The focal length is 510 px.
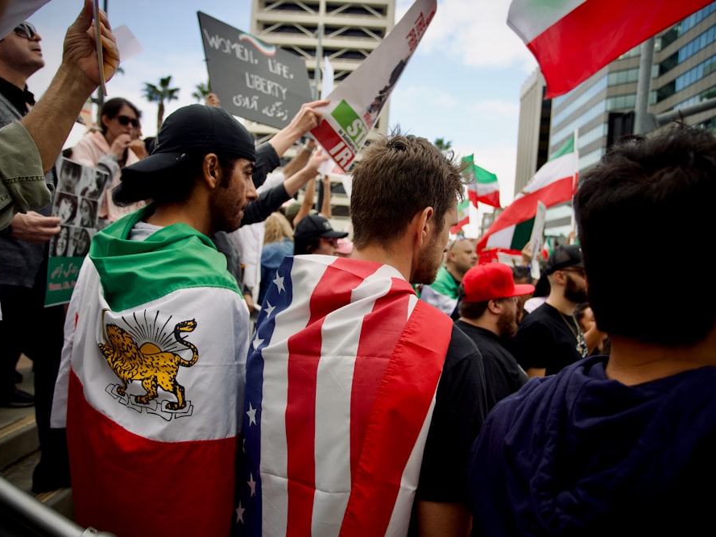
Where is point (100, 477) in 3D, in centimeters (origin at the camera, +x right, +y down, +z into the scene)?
(-82, 66, 161)

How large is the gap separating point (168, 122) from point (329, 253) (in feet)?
9.82

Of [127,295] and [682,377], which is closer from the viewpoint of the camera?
[682,377]

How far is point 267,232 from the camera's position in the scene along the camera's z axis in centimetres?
588

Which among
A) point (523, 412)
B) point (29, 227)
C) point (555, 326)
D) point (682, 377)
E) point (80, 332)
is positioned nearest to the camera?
point (682, 377)

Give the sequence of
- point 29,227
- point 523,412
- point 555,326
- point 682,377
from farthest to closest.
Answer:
1. point 555,326
2. point 29,227
3. point 523,412
4. point 682,377

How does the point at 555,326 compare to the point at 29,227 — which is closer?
the point at 29,227

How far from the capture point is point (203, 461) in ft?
4.99

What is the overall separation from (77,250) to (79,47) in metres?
1.70

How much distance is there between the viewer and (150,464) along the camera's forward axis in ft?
4.95

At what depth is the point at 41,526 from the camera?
133cm

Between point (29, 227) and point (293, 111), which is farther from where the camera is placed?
point (293, 111)

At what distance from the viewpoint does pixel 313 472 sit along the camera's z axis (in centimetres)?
144

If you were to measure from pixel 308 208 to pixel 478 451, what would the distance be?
5106 mm

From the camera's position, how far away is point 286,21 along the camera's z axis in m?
62.5

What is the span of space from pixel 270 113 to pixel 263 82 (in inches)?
10.4

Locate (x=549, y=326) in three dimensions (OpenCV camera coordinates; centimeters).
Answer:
(149, 45, 392)

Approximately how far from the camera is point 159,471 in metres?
1.50

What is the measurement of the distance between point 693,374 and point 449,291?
5216mm

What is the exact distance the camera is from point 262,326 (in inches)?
67.5

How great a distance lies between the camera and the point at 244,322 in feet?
5.59

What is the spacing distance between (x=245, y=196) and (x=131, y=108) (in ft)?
7.09

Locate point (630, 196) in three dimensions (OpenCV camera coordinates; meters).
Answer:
(0.52, -0.14, 0.96)
